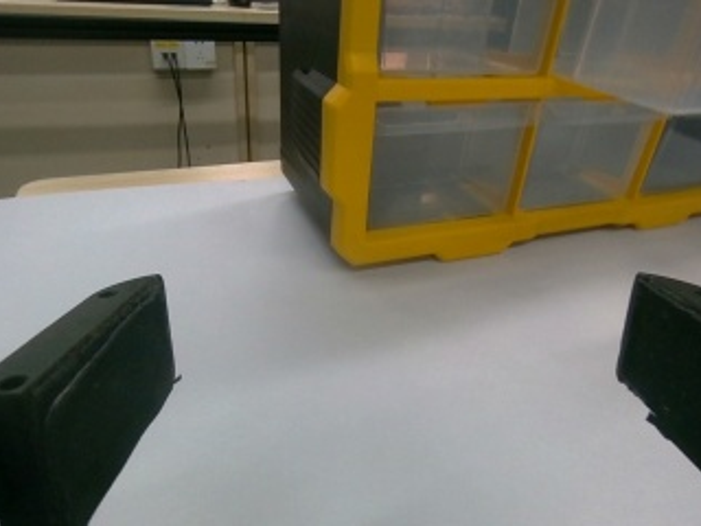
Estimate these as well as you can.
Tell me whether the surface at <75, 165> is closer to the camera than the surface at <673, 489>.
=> No
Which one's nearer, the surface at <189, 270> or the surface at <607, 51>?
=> The surface at <607, 51>
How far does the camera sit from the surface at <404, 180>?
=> 12.1 inches
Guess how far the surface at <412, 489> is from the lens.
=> 7.2 inches
